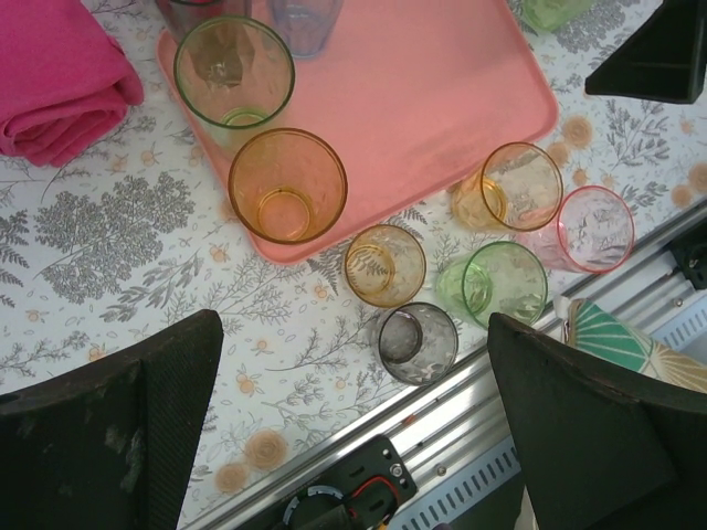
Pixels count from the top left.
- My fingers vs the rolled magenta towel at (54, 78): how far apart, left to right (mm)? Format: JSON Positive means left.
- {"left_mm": 243}
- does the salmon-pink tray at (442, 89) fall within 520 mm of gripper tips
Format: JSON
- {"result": true}
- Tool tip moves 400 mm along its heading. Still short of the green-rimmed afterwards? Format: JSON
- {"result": false}
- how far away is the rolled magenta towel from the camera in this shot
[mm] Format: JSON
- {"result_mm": 346}
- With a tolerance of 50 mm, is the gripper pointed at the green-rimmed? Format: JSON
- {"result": false}
